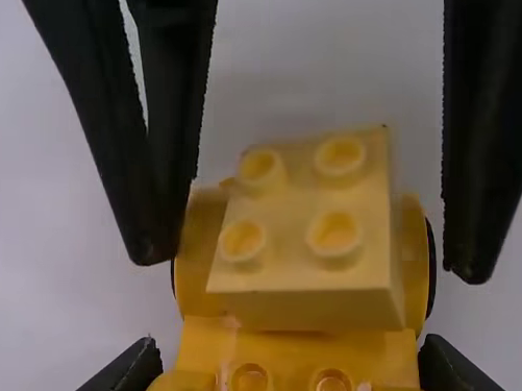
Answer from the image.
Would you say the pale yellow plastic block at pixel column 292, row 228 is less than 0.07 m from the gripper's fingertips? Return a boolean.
True
